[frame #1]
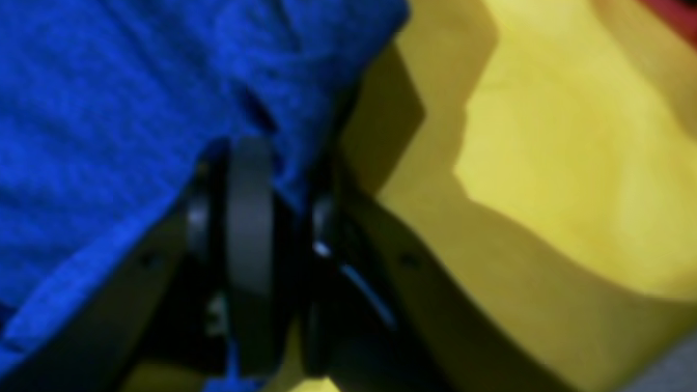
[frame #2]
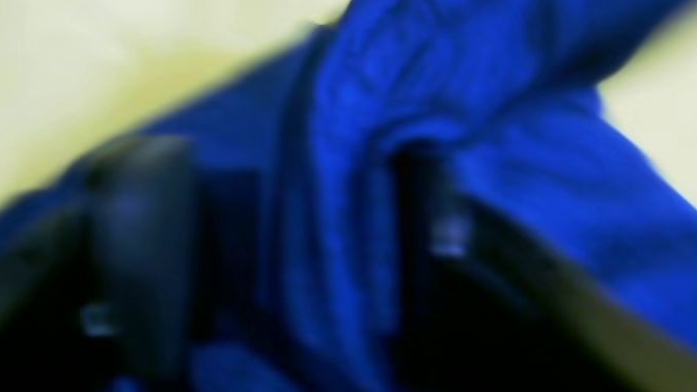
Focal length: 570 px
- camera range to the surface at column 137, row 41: 6 in.
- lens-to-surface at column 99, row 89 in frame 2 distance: 6 in.
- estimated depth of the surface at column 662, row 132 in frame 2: 6 in.
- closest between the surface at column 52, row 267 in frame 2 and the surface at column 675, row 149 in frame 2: The surface at column 52, row 267 in frame 2.
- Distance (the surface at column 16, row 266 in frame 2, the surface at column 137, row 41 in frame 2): 4 in.
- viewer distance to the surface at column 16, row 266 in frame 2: 3 in.
